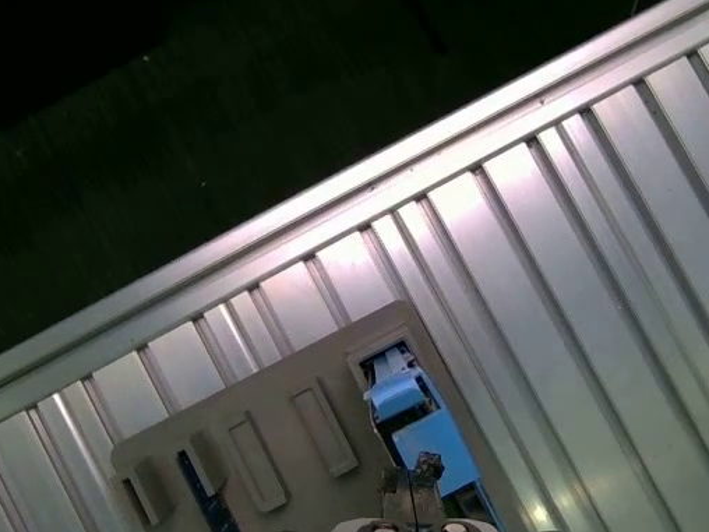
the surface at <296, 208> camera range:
14 inches
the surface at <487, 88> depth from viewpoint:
45 inches
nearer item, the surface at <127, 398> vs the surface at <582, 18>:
the surface at <127, 398>
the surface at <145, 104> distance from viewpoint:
47 inches
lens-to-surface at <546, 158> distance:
14 inches
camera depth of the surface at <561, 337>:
14 inches
